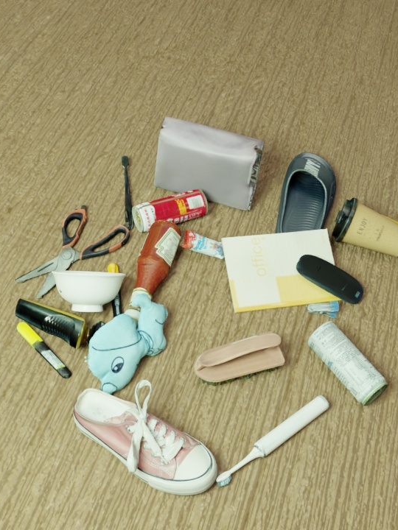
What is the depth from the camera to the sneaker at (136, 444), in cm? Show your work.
Edge pixels: (95, 388), (190, 494)
Physical size parallel to the image plane ≈ 20.6 cm
Size in the image = √((190 − 95)² + (494 − 388)²) = 142 px
Focal length ≈ 680 px
Distance from the camera = focal length × physical size ÷ size in the image = 680 × 20.6 ÷ 142 = 98.6 cm
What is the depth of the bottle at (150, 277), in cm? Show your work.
Edge pixels: (172, 222), (133, 319)
Physical size parallel to the image plane ≈ 18.1 cm
Size in the image = √((172 − 133)² + (319 − 222)²) = 105 px
Distance from the camera = focal length × physical size ÷ size in the image = 680 × 18.1 ÷ 105 = 117.2 cm
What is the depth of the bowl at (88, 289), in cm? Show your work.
Edge pixels: (53, 276), (124, 278)
Physical size parallel to the image plane ≈ 11.8 cm
Size in the image = √((124 − 53)² + (278 − 276)²) = 71 px
Distance from the camera = focal length × physical size ÷ size in the image = 680 × 11.8 ÷ 71 = 113.0 cm
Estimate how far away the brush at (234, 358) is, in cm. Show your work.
Edge pixels: (194, 371), (281, 348)
Physical size parallel to the image plane ≈ 14.5 cm
Size in the image = √((281 − 194)² + (371 − 348)²) = 90 px
Distance from the camera = focal length × physical size ÷ size in the image = 680 × 14.5 ÷ 90 = 109.6 cm
